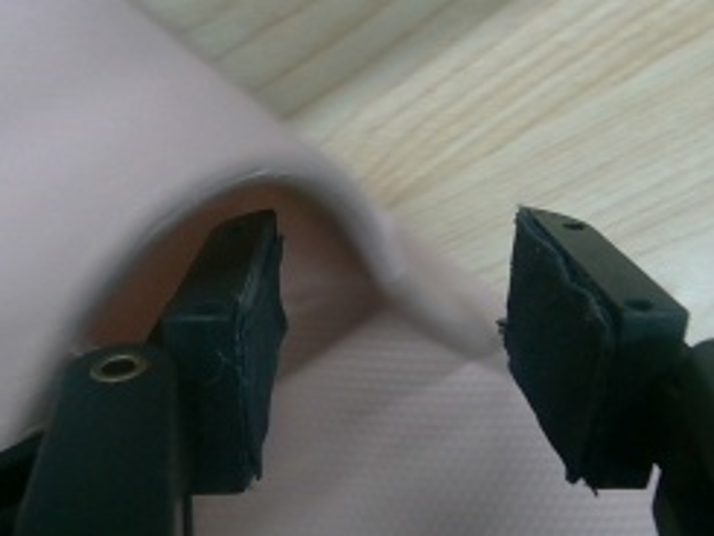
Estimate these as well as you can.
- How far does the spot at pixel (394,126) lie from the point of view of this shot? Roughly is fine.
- The camera is separated from the spot at pixel (394,126) by 144 mm.
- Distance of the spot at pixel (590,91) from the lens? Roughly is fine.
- From the lens, the spot at pixel (590,91) is about 147 mm away.
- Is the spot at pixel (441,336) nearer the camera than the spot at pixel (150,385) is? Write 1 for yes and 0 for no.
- 0
